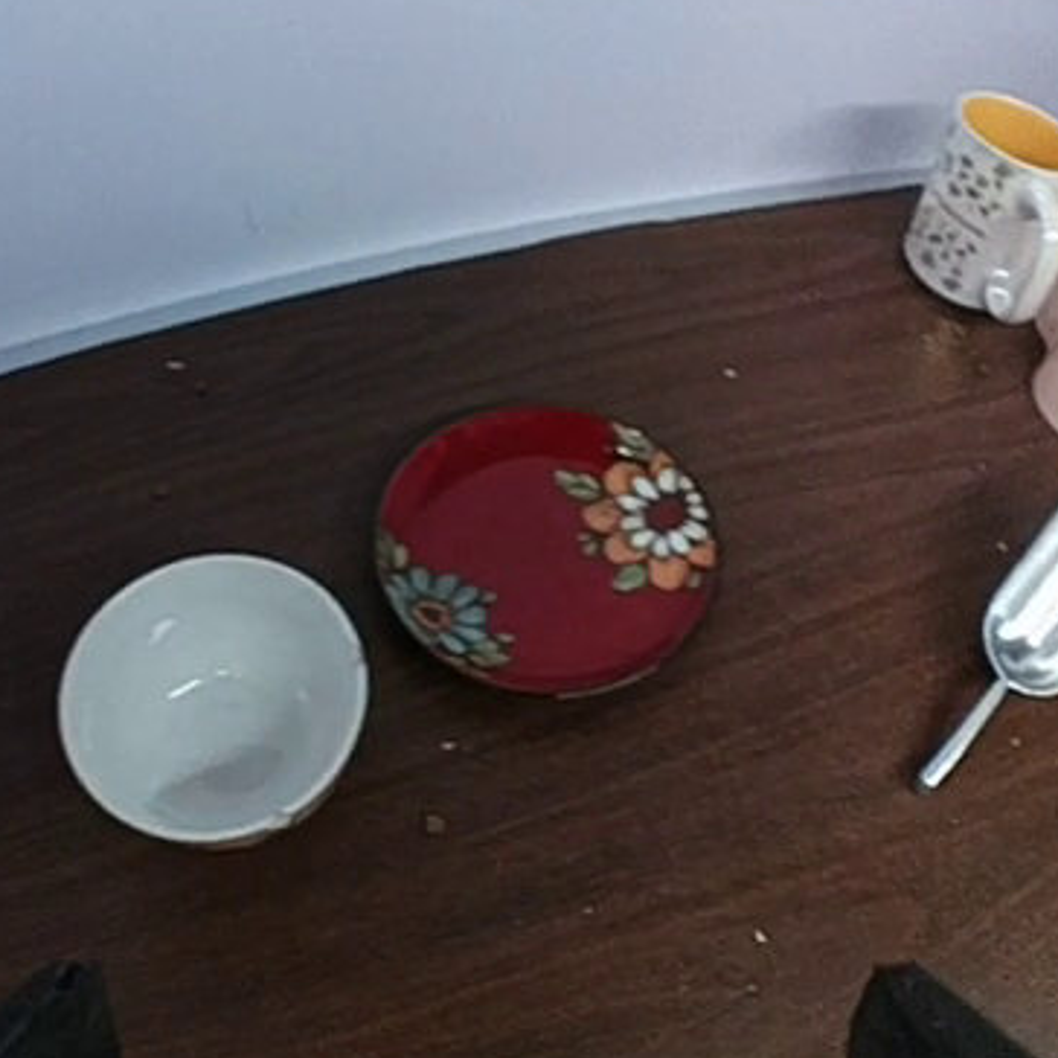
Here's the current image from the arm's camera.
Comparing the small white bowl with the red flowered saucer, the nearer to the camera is the small white bowl.
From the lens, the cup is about 0.52 m away.
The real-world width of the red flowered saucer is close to 0.15 m.
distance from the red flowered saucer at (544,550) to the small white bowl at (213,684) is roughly 0.16 m
